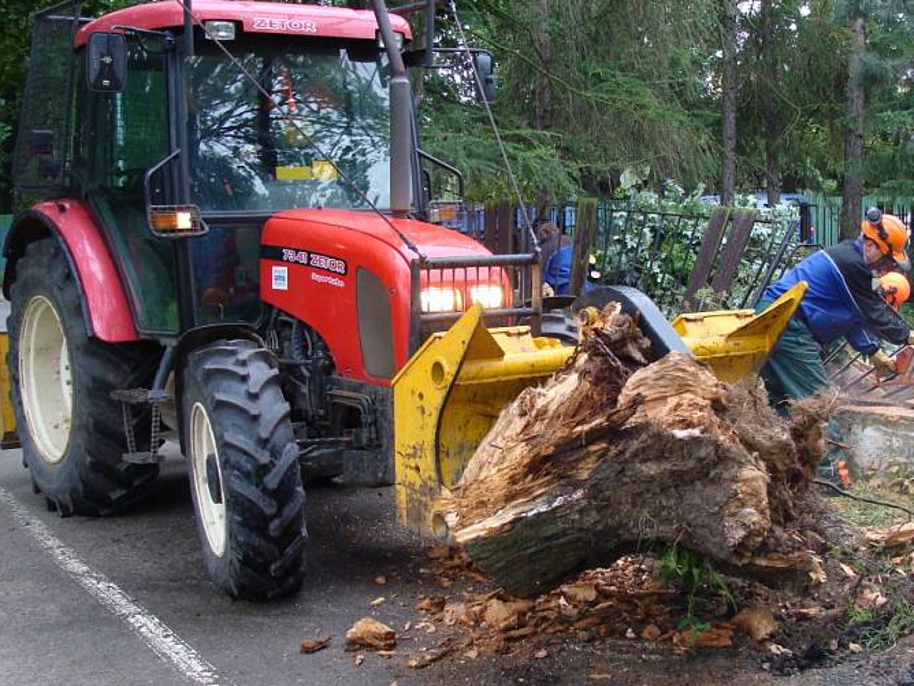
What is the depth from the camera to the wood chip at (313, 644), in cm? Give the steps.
Edges: (299, 648), (330, 642)
Real span parallel to the image plane: about 13.8 cm
Span in the image = sqrt((330 - 299)^2 + (648 - 642)^2) = 32 px
Focal length: about 1180 px
Depth = focal length * real span / span in the image = 1180 * 13.8 / 32 = 508.9 cm
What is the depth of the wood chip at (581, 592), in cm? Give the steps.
Edges: (562, 595), (597, 590)
Real span parallel to the image plane: about 16.1 cm
Span in the image = sqrt((597 - 562)^2 + (595 - 590)^2) = 35 px
Depth = focal length * real span / span in the image = 1180 * 16.1 / 35 = 542.8 cm
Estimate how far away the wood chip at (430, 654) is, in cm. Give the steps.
Edges: (408, 667), (458, 645)
Real span parallel to the image plane: about 22.5 cm
Span in the image = sqrt((458 - 408)^2 + (667 - 645)^2) = 55 px
Depth = focal length * real span / span in the image = 1180 * 22.5 / 55 = 482.7 cm
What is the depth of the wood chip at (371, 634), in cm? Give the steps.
Edges: (346, 632), (397, 637)
Real span parallel to the image plane: about 22.5 cm
Span in the image = sqrt((397 - 346)^2 + (637 - 632)^2) = 51 px
Depth = focal length * real span / span in the image = 1180 * 22.5 / 51 = 520.6 cm
